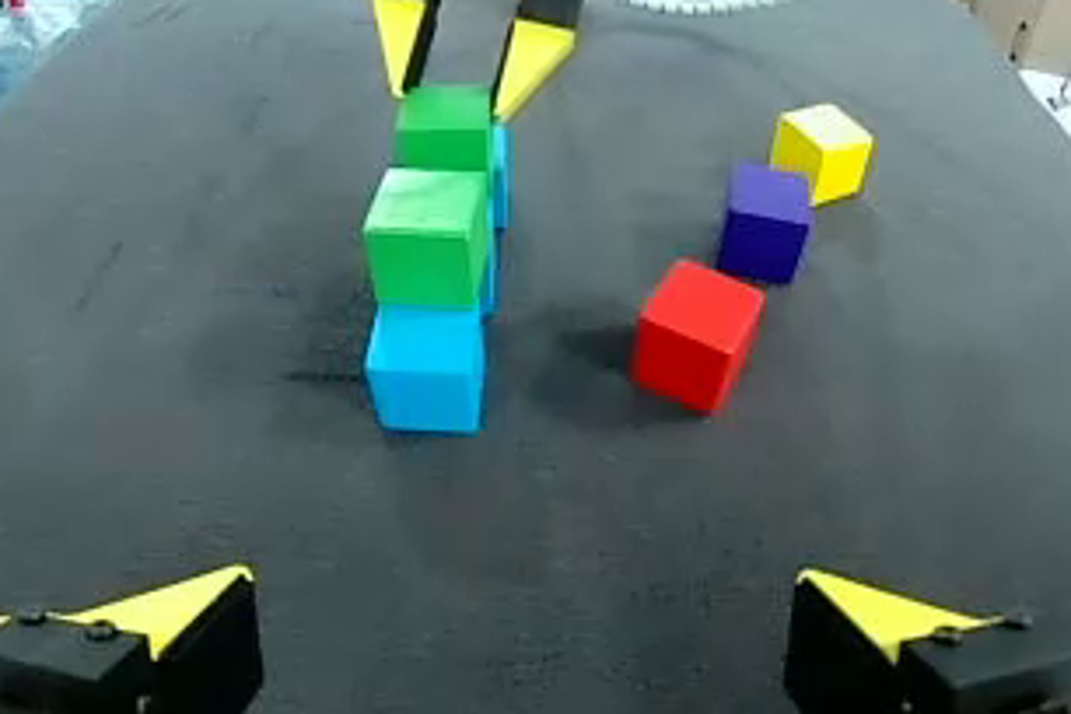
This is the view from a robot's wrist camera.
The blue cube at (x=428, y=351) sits 8.1 inches from the camera.
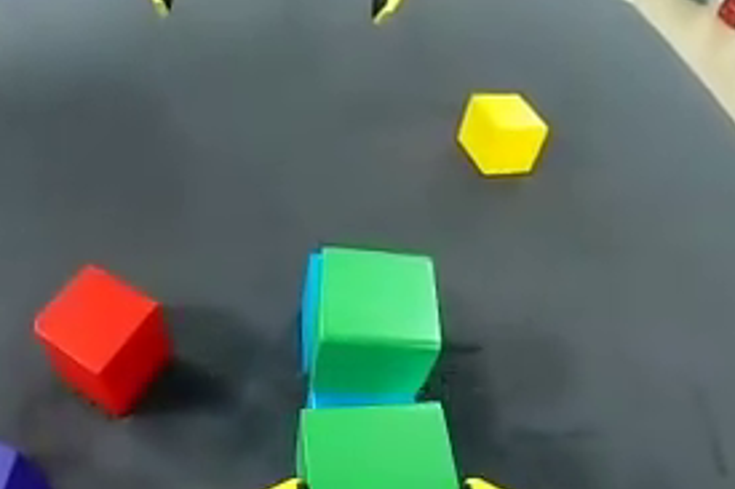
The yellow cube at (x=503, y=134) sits 10.3 inches from the camera.
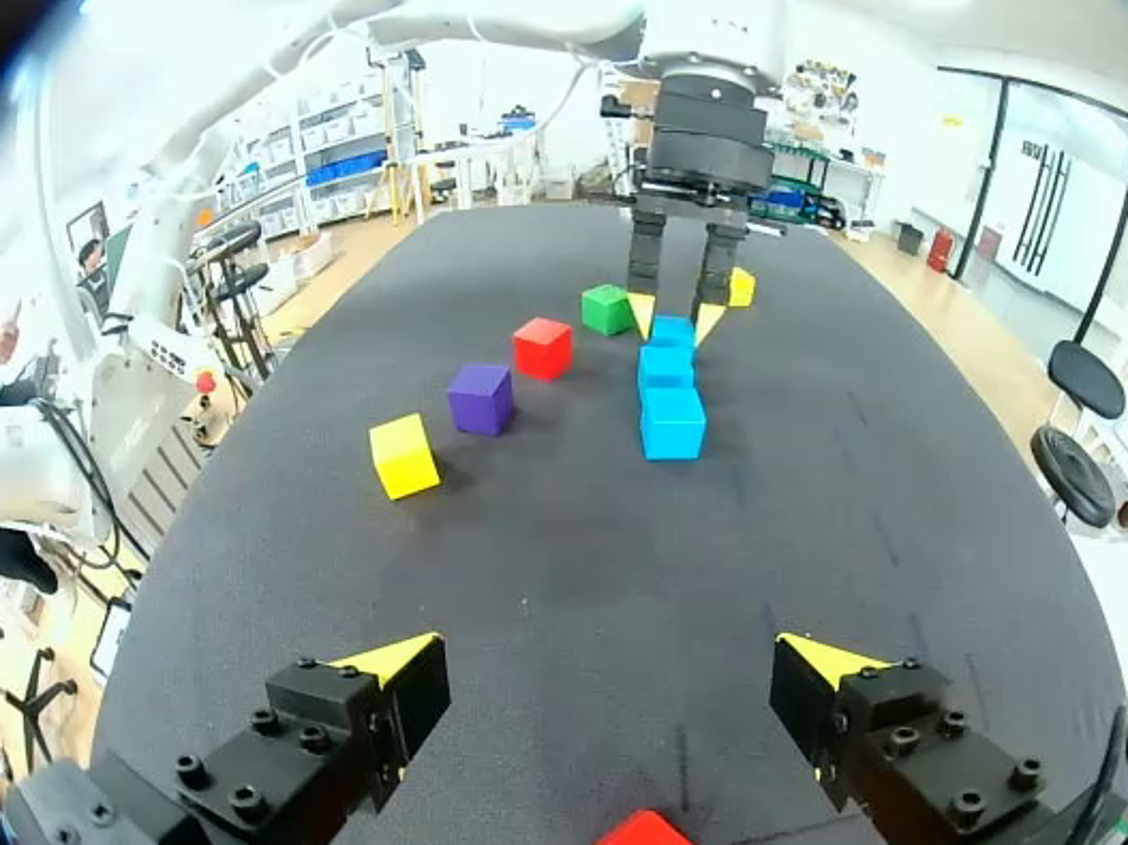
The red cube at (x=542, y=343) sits 11.1 inches from the camera.
